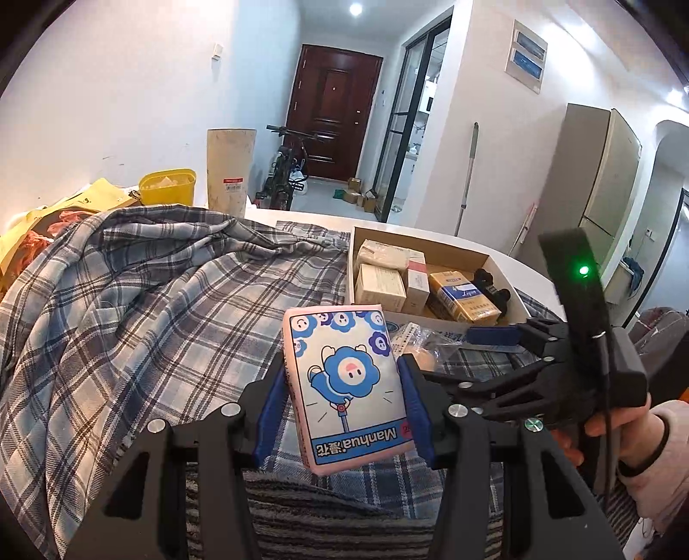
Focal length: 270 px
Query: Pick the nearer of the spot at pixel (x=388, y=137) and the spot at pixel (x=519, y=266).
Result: the spot at pixel (x=519, y=266)
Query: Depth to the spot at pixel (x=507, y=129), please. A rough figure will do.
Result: 122 centimeters
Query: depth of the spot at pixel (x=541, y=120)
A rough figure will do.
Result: 115 centimeters
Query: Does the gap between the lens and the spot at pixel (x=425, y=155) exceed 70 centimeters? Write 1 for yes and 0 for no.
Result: 1
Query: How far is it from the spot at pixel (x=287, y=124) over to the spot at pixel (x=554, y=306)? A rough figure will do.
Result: 407 centimeters
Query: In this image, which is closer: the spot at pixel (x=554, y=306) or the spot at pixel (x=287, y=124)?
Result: the spot at pixel (x=554, y=306)
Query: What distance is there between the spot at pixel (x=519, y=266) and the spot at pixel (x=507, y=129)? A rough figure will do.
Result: 129 centimeters
